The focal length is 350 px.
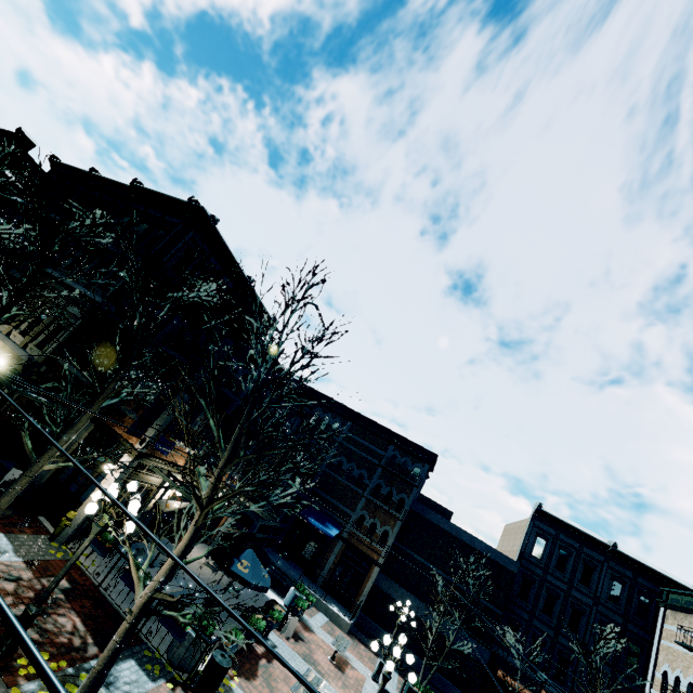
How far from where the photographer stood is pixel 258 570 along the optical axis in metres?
13.1

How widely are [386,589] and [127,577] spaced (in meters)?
20.2

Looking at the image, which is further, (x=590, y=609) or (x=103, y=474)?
(x=590, y=609)

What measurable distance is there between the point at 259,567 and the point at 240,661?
265cm

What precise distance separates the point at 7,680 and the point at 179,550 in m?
3.60

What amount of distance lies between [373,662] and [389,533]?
7161 millimetres

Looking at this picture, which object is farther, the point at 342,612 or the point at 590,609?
the point at 590,609

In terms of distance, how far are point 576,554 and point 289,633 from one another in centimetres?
2160

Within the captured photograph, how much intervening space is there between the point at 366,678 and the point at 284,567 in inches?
330

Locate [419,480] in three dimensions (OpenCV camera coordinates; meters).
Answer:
(5.48, 10.03, 26.00)

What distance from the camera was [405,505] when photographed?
83.5 ft

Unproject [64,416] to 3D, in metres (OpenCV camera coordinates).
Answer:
(-8.48, 2.10, 10.42)

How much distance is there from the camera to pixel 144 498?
14344mm

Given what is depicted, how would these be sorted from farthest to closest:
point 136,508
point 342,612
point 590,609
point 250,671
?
point 590,609
point 342,612
point 250,671
point 136,508

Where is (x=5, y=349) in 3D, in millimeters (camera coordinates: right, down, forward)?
(-15510, 123, 15781)

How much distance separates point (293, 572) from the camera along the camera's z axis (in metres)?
23.5

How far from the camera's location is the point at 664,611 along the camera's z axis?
2039 cm

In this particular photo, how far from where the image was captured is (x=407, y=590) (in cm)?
2489

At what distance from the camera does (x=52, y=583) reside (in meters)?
7.35

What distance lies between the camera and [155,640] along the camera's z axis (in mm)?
9953

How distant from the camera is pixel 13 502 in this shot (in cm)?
1197

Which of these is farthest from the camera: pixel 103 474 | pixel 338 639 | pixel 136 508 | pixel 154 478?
pixel 103 474

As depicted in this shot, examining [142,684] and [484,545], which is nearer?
[142,684]
